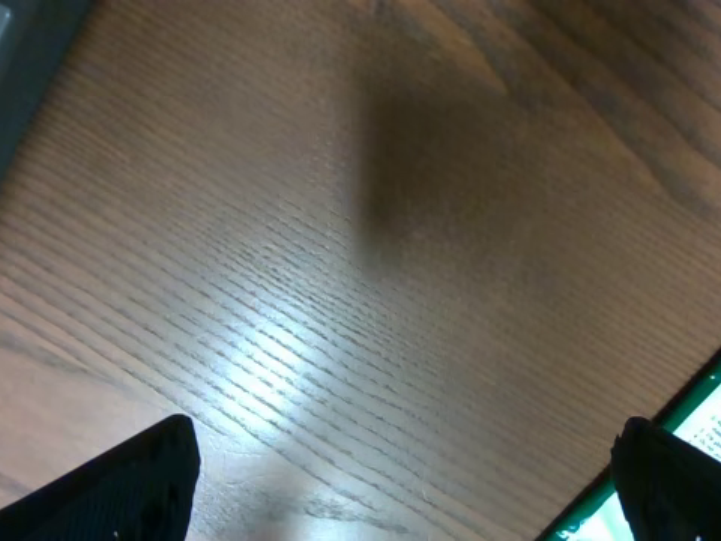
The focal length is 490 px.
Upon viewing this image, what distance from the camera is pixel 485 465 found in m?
0.212

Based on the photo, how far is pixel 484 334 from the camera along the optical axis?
0.667ft

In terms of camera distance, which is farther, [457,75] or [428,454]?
[428,454]

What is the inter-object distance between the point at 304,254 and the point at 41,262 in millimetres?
108

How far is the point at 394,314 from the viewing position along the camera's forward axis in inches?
8.05

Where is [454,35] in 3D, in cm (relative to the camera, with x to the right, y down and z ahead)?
(3.7, -9.1, 18.6)

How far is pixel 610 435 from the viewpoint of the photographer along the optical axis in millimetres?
206

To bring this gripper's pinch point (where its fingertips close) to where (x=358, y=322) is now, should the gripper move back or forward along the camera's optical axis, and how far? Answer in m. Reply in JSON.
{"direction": "forward", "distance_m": 0.111}

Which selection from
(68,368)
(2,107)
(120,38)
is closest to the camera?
(2,107)

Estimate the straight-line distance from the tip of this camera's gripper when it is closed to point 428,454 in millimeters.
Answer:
129

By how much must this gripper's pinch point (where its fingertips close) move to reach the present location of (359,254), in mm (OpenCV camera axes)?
(-7, -40, 107)

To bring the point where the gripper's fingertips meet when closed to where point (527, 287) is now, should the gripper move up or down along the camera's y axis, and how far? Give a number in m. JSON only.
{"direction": "up", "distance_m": 0.027}

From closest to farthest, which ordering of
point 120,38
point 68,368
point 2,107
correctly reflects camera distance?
1. point 2,107
2. point 120,38
3. point 68,368

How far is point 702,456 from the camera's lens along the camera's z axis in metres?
0.070

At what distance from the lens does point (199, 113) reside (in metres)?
0.197

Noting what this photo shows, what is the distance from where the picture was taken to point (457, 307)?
0.202 m

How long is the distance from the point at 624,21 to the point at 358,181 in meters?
0.121

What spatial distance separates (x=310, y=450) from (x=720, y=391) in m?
0.176

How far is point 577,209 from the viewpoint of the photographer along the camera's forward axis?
0.193 m

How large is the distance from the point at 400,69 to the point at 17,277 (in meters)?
0.178

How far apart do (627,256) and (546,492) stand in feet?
0.364

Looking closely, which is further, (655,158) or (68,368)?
(68,368)

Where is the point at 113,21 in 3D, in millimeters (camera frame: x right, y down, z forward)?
(-94, -95, 194)

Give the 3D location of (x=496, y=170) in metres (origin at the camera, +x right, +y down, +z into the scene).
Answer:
(0.055, -0.040, 0.193)

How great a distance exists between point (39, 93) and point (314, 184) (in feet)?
0.354

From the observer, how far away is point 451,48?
0.187 m

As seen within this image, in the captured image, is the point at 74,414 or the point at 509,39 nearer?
the point at 509,39
